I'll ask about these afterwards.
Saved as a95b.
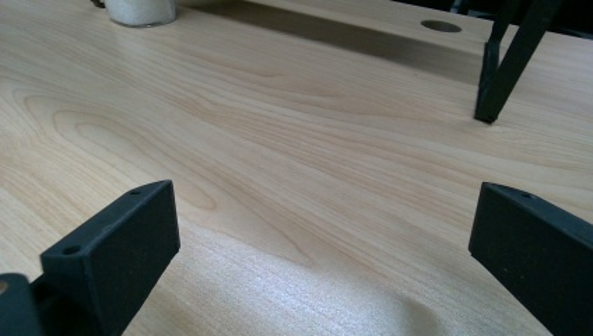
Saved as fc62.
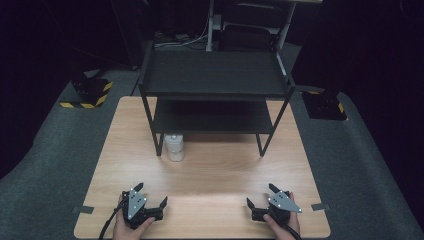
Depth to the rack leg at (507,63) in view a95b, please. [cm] 23.3 cm.
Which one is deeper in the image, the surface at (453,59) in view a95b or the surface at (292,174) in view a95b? The surface at (453,59) in view a95b.
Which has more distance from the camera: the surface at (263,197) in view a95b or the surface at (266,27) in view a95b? The surface at (266,27) in view a95b.
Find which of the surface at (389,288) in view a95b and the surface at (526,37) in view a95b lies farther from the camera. The surface at (526,37) in view a95b.
